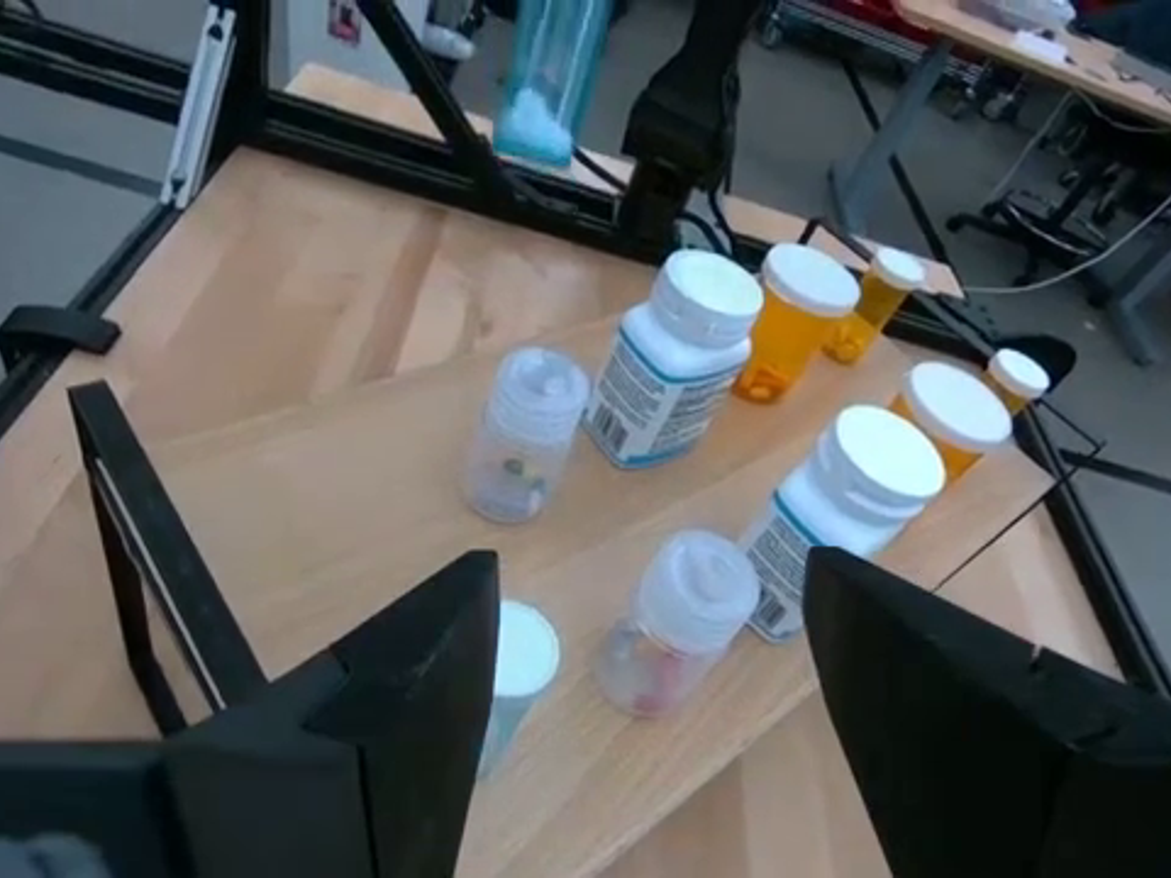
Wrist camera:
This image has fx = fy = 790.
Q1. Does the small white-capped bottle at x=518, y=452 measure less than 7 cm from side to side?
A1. Yes

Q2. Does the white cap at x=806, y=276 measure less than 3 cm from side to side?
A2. No

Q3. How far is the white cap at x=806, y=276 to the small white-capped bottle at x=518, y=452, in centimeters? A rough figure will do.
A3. Approx. 17 cm

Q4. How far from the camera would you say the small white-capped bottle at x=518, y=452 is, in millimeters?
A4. Approx. 260 mm

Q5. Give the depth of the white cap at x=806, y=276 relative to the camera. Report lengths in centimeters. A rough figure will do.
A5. Approx. 35 cm

